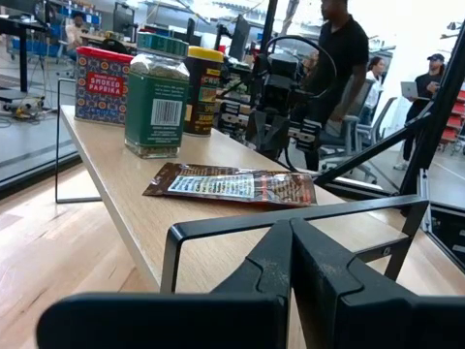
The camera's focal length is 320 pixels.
[request] If the picture were flipped upside down, would the green-lidded jar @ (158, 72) be above the brown packet @ (182, 179)?
[reply] no
[request] Compared with the green-lidded jar, does the brown packet @ (182, 179) have more room between it and the photo's bottom edge?
[reply] no
[request] If a tool sits on the left side of the green-lidded jar in the camera's view and pushes it sideways, will the green-lidded jar move away from the gripper?
[reply] no
